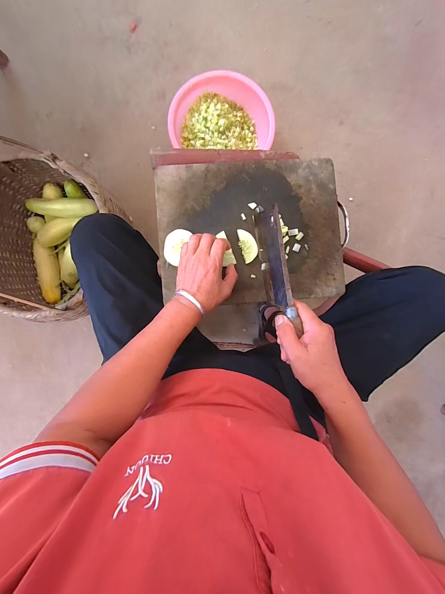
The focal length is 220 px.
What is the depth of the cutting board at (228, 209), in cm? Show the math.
Opposite edges: (157, 228), (340, 228)
True span: about 35.9 cm
Span in pixels = 340 - 157 = 183 px
Distance from the camera = focal length * true span / span in pixels = 220 * 35.9 / 183 = 43.2 cm
